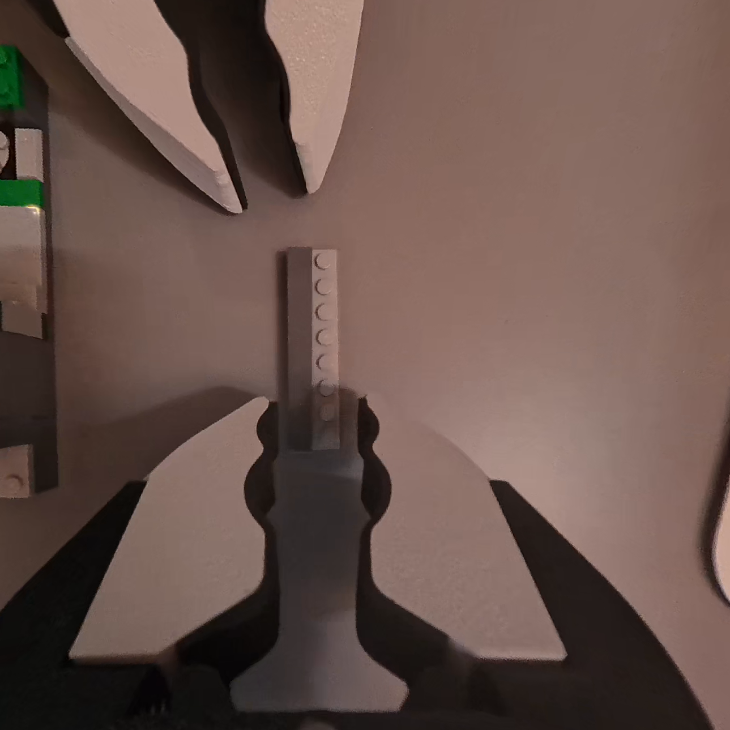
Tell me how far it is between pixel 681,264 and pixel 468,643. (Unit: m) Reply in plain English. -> The distance from pixel 681,264 to pixel 468,643 is 0.158 metres.
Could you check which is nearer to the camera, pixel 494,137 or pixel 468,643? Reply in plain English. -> Of pixel 494,137 and pixel 468,643, the one in front from the camera's view is pixel 468,643.
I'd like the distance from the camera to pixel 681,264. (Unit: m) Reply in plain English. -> Pixel 681,264 sits 0.171 metres from the camera.
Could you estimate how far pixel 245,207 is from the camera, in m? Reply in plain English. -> The distance between the lens and pixel 245,207 is 0.150 metres.
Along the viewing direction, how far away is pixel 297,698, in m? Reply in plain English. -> Pixel 297,698 has a depth from the camera of 0.142 metres.
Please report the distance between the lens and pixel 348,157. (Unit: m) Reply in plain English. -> The camera is separated from pixel 348,157 by 0.160 metres.
